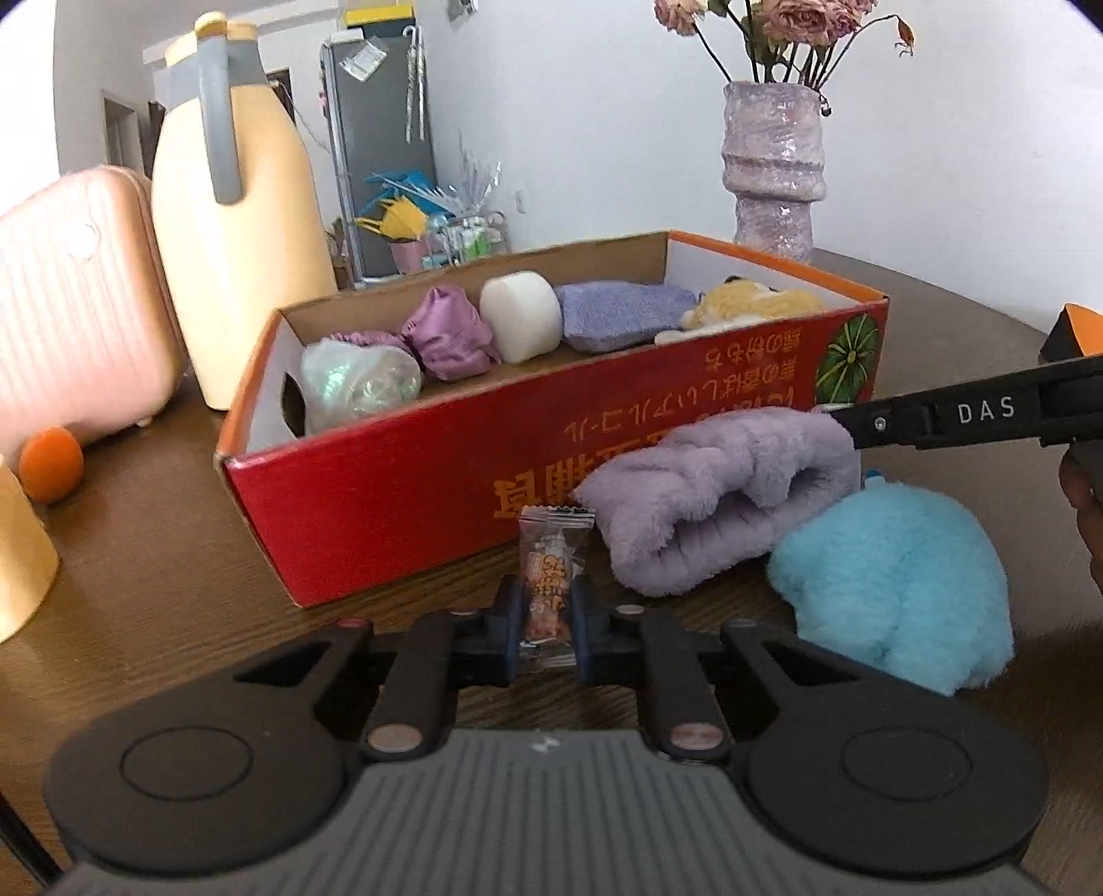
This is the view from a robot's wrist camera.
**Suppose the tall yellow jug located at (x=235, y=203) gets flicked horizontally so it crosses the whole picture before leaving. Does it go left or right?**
Right

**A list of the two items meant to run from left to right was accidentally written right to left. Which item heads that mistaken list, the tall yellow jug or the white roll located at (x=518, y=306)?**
The white roll

